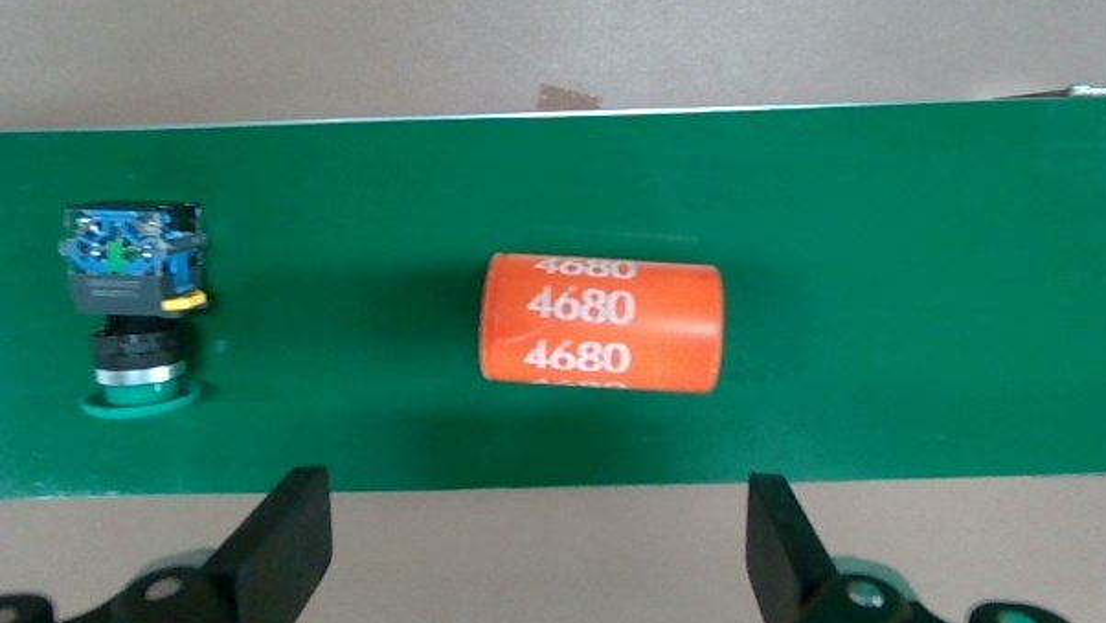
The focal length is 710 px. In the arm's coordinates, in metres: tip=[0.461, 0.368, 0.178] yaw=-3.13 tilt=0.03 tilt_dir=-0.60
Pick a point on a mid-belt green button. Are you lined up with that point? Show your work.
Mid-belt green button: at (124, 293)
Spot straight below the gripper: (563, 391)
Error right in the picture: about -0.162 m
Error up in the picture: about 0.031 m
Picture right, in the arm's axes = (cos(yaw), sin(yaw)) = (cos(-3.13), sin(-3.13)) = (-1.000, -0.012)
Picture up, in the arm's axes = (-sin(yaw), cos(yaw)) = (0.012, -1.000)
Move = error right * picture right + error up * picture up = -0.162 * (-1.000, -0.012) + 0.031 * (0.012, -1.000) = (0.162, -0.029) m
Goal = tip + move = (0.461, 0.368) + (0.162, -0.029) = (0.623, 0.339) m
Distance to move = sqrt(0.162^2 + (-0.029)^2) = 0.165 m
Lined up (within 0.02 m)? 0.165 >= 0.02, so no
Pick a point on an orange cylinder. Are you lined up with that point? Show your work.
Orange cylinder: at (599, 320)
Spot straight below the gripper: (563, 391)
Error right in the picture: about 0.012 m
Error up in the picture: about 0.025 m
Picture right, in the arm's axes = (cos(yaw), sin(yaw)) = (cos(-3.13), sin(-3.13)) = (-1.000, -0.012)
Picture up, in the arm's axes = (-sin(yaw), cos(yaw)) = (0.012, -1.000)
Move = error right * picture right + error up * picture up = 0.012 * (-1.000, -0.012) + 0.025 * (0.012, -1.000) = (-0.012, -0.025) m
Goal = tip + move = (0.461, 0.368) + (-0.012, -0.025) = (0.449, 0.343) m
Distance to move = sqrt((-0.012)^2 + (-0.025)^2) = 0.028 m
Lined up (within 0.02 m)? 0.028 >= 0.02, so no
